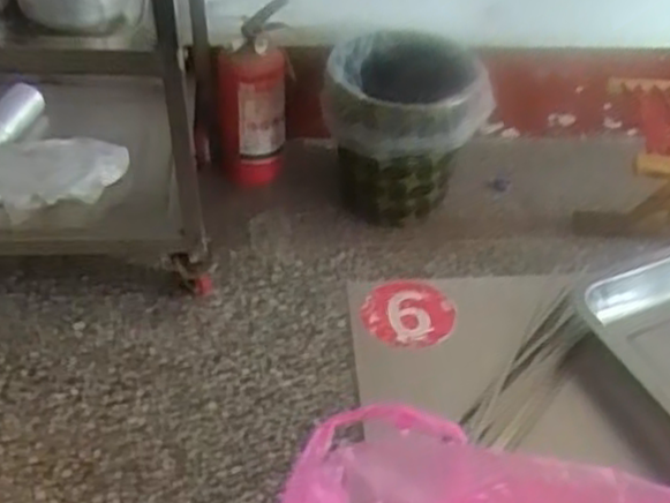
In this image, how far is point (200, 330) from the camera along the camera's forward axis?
132.3cm

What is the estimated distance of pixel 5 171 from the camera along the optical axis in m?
1.329

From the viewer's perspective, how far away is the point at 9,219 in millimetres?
1256

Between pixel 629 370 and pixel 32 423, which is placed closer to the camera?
pixel 629 370

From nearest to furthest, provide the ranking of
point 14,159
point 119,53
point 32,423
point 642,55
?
point 119,53, point 32,423, point 14,159, point 642,55

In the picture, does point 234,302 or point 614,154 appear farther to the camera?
point 614,154

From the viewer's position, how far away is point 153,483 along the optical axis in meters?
1.141

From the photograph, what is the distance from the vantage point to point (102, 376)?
1254 millimetres

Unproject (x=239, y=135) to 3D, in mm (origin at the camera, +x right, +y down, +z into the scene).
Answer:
(-163, -198, 1542)

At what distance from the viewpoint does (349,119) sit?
141.8 centimetres

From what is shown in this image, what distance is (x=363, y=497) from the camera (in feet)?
1.606

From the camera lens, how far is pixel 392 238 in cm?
145.9

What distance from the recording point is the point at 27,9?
3.643 ft

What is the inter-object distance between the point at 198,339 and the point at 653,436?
31.22 inches

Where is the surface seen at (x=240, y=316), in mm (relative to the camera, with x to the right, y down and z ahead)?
(-139, 96, 1335)

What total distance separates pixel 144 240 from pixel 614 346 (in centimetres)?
73.6

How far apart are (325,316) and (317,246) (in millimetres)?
132

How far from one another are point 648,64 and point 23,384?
1.204 metres

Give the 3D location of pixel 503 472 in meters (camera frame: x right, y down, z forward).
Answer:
(0.092, 0.121, 0.484)

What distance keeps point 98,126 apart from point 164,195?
28.1cm

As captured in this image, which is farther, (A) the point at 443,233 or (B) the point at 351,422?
(A) the point at 443,233

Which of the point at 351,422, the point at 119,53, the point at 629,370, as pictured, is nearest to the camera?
the point at 351,422

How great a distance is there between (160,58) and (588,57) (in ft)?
2.892
